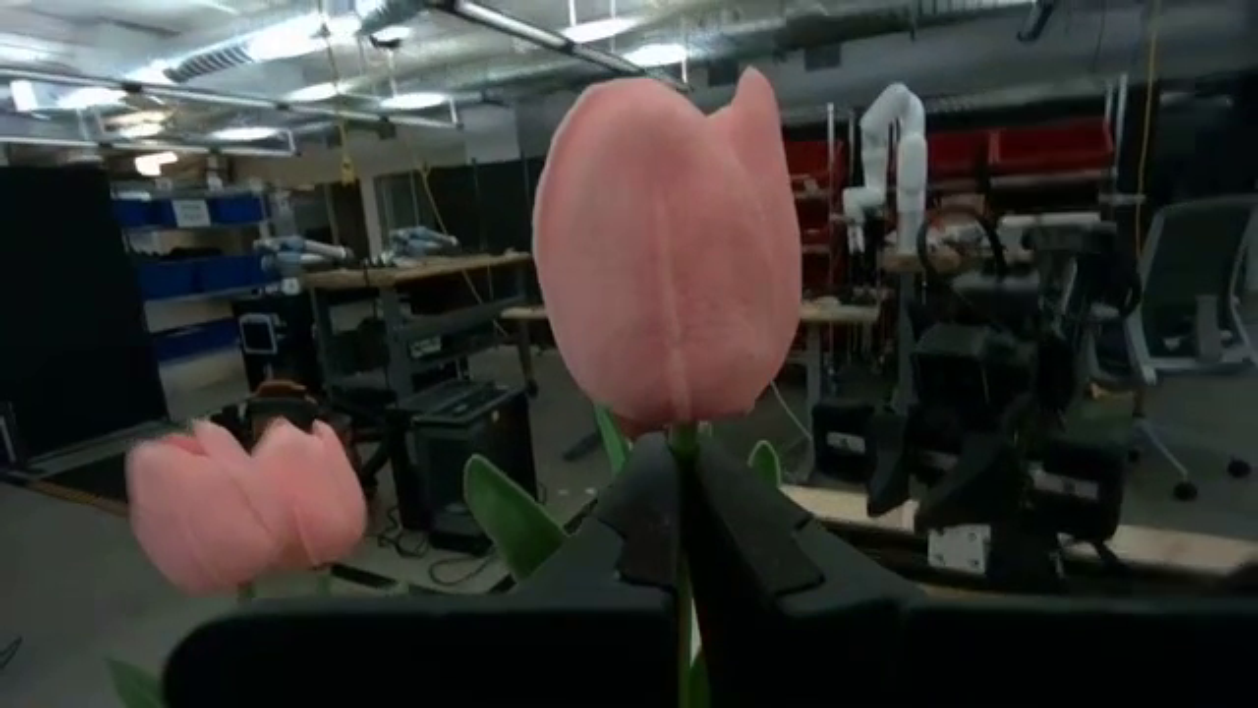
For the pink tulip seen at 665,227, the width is 1.5 inches.
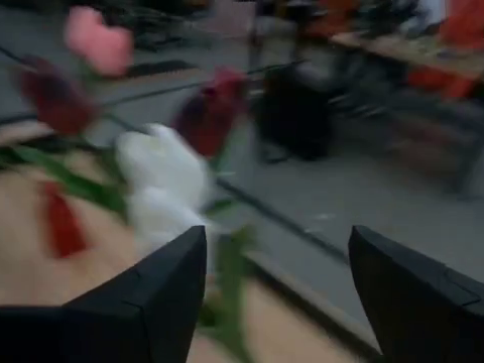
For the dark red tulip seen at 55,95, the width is 1.1 inches.
